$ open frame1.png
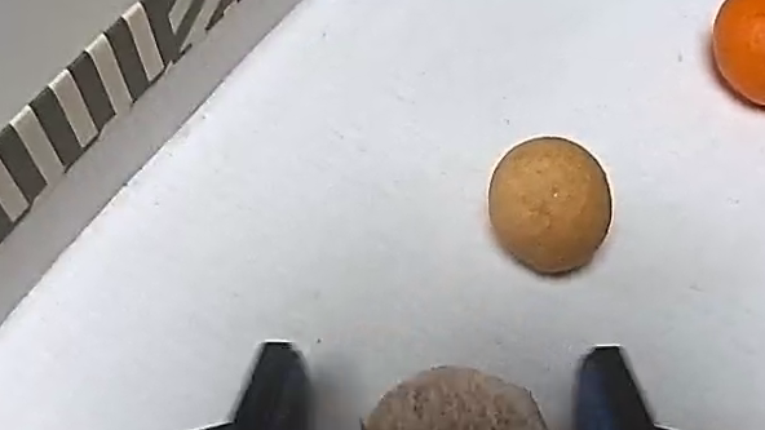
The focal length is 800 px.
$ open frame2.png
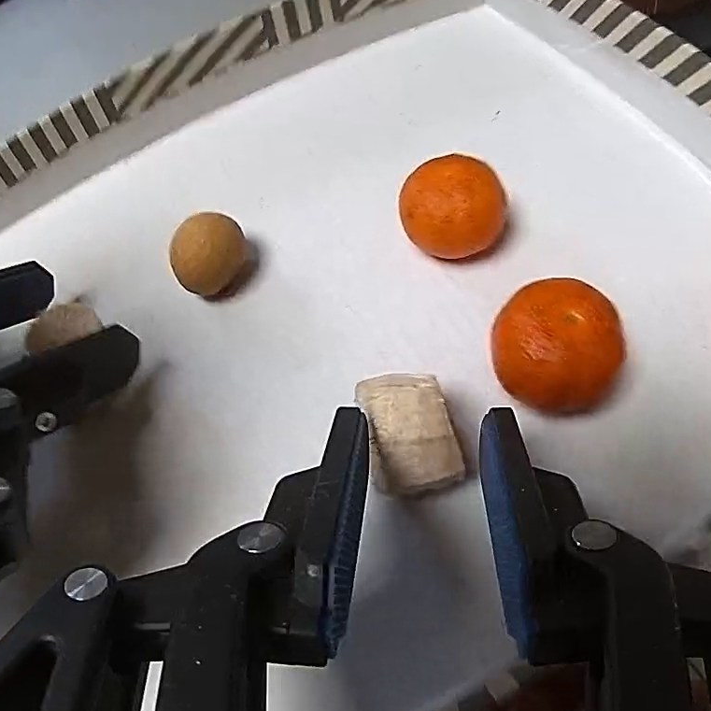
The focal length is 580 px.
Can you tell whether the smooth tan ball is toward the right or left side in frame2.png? left
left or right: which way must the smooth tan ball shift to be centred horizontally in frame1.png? left
